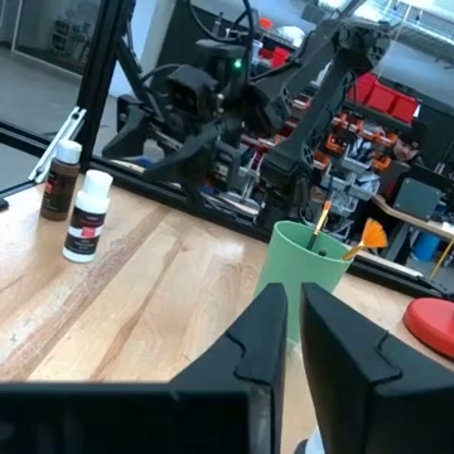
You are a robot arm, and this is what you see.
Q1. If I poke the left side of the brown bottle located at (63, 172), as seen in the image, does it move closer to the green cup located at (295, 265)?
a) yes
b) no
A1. a)

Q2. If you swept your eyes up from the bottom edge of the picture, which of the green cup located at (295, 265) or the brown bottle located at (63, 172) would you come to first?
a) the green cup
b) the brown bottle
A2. a)

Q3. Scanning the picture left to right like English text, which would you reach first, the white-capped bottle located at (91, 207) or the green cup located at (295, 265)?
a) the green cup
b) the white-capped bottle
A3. b)

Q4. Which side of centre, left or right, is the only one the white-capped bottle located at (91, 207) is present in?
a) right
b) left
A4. b)

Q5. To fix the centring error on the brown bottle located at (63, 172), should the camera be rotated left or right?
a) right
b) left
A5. b)

